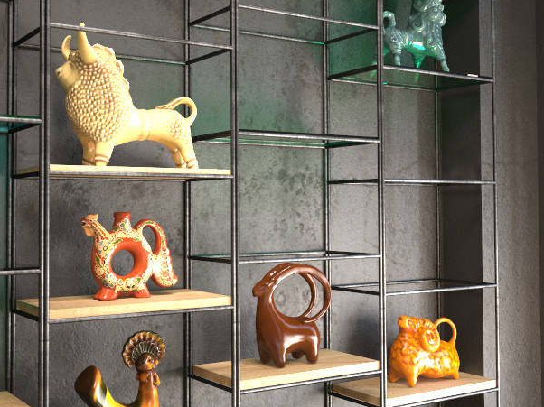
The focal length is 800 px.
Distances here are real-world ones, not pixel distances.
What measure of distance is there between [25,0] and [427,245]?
1.56 m

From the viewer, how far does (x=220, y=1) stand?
236 cm

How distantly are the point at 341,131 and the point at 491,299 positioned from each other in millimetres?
774

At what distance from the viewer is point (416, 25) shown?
2.60 meters

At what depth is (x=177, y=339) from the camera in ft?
7.46

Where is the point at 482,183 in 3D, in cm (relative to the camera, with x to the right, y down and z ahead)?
(68, -6, 258)

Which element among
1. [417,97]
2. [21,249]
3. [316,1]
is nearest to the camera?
[21,249]

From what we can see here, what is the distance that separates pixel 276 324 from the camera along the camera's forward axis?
2.24 meters

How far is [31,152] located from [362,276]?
116cm

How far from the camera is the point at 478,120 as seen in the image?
2.71 metres

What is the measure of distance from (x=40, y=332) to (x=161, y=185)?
0.61 meters

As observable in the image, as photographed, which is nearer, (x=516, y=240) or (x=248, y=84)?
(x=248, y=84)

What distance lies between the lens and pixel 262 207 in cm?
244

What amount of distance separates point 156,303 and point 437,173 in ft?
4.22

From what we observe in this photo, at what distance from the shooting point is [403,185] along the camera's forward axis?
2.75 m

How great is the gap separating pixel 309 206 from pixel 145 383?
800mm

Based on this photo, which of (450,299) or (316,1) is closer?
(316,1)

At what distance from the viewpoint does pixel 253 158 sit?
2421 mm

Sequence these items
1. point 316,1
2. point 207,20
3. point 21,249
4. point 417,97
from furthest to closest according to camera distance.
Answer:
point 417,97 > point 316,1 > point 207,20 > point 21,249

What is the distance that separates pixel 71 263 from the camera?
211 centimetres

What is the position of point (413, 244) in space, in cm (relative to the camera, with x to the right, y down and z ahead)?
(49, 14, 278)

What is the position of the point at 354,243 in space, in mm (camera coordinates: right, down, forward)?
(272, 130, 2633)

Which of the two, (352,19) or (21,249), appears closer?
(21,249)
